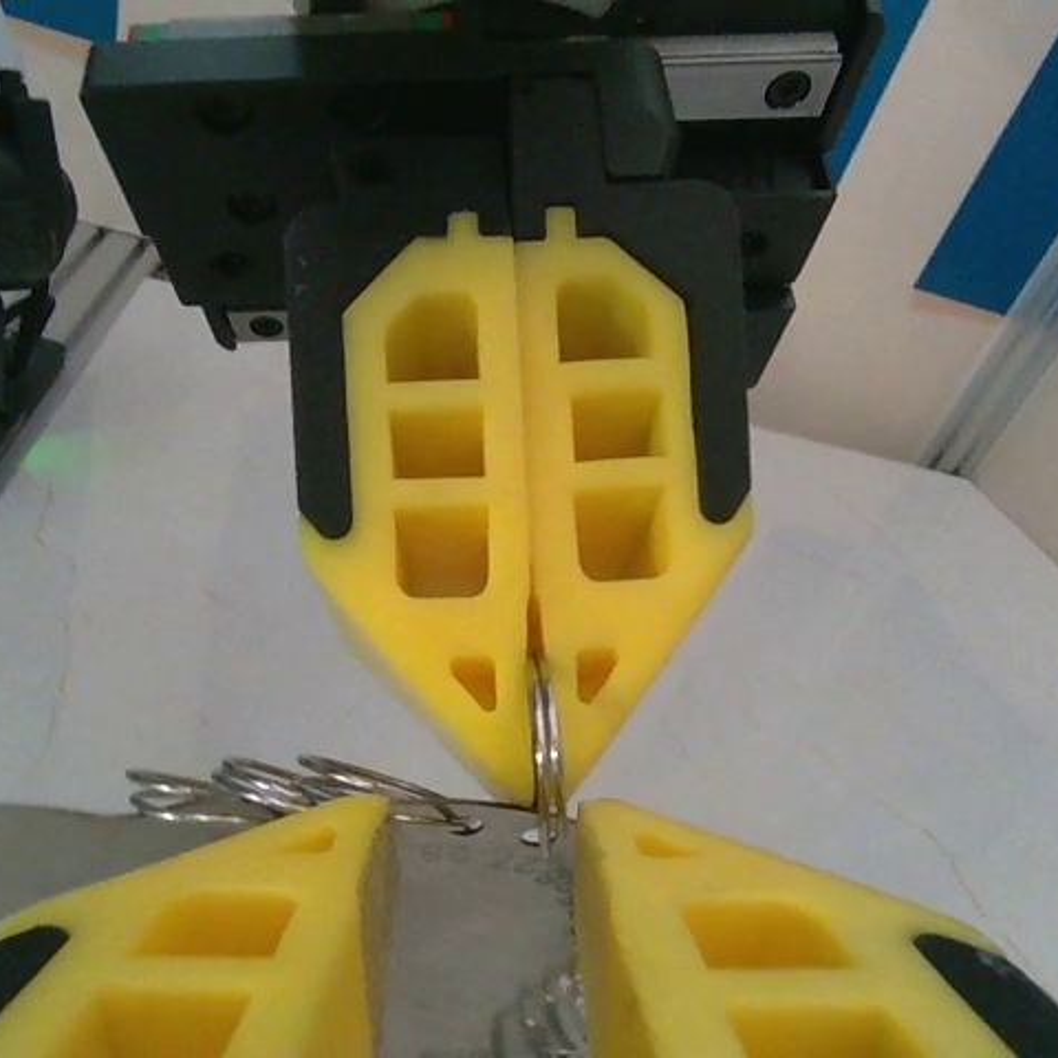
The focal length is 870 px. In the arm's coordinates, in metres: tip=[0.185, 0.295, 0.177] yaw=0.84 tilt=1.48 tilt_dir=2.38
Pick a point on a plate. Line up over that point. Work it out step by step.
Plate: at (468, 937)
Going straight down, the gripper lands at: (486, 838)
Error right in the picture ≈ 0.045 m (measured in the arm's xy plane; from this camera angle, the point appears left of the landing spot)
Error up in the picture ≈ 0.090 m (measured in the arm's xy plane; from this camera angle, the point appears below the landing spot)
Picture right, in the arm's axes = (cos(yaw), sin(yaw)) = (cos(0.84), sin(0.84)) = (0.667, 0.745)
Picture up, in the arm's axes = (-sin(yaw), cos(yaw)) = (-0.745, 0.667)
Move = error right × picture right + error up × picture up = 0.045 × (0.667, 0.745) + 0.090 × (-0.745, 0.667) = (-0.037, 0.094) m
Target = tip + move = (0.185, 0.295) + (-0.037, 0.094) = (0.148, 0.389) m
Distance to move = √((-0.037)² + 0.094²) = 0.101 m
Lined up before the move (within 0.02 m)? 0.101 ≥ 0.02, so no
